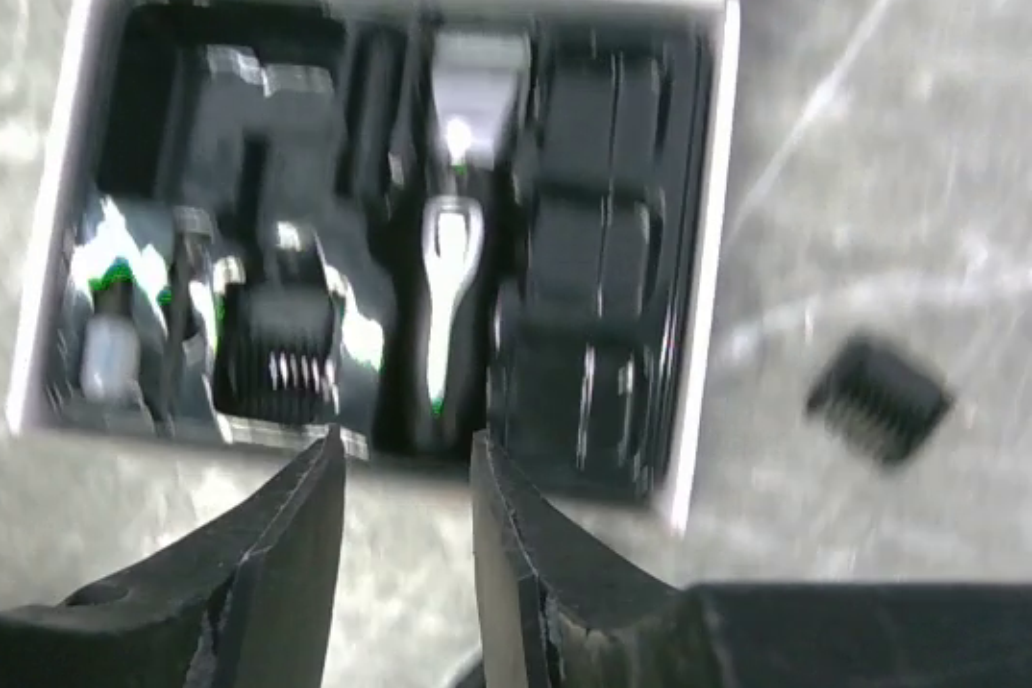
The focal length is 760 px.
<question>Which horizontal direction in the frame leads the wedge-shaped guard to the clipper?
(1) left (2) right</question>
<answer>(1) left</answer>
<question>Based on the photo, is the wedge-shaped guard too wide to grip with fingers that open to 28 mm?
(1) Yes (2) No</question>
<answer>(1) Yes</answer>
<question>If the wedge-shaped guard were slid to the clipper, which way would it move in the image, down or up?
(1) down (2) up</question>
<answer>(2) up</answer>
